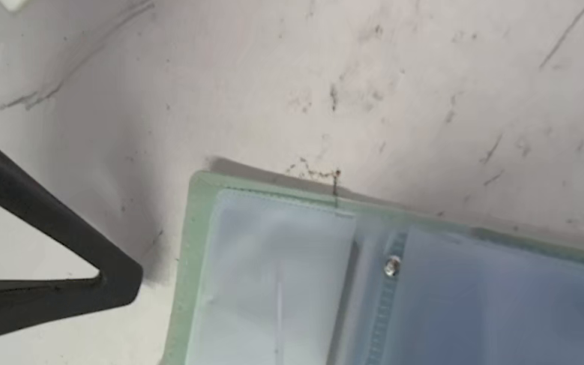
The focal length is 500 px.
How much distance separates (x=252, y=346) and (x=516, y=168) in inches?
3.99

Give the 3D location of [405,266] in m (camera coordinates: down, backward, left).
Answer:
(0.024, -0.151, -0.034)

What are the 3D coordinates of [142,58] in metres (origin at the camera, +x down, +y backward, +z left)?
(-0.047, -0.221, 0.063)

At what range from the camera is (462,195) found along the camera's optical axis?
5.87 inches

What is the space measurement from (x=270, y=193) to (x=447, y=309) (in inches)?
2.75

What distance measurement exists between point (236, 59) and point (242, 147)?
31mm

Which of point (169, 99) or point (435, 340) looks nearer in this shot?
point (435, 340)

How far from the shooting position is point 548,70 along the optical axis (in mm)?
143

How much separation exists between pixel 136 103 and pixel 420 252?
0.14 m

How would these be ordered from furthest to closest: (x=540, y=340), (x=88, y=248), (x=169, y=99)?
(x=169, y=99) > (x=88, y=248) > (x=540, y=340)

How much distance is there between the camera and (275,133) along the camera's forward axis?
18.3 cm

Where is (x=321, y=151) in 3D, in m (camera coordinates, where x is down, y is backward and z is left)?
(-0.008, -0.173, -0.009)

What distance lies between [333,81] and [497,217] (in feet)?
0.22

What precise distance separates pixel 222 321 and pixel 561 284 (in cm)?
11.2

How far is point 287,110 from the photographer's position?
182mm

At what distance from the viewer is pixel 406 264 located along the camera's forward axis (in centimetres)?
15.2

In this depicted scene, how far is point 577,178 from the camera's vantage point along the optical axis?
135 millimetres

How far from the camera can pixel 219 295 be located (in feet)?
0.61

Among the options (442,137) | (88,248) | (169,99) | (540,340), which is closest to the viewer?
(540,340)

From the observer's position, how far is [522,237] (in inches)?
5.48

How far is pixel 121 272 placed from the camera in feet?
0.61
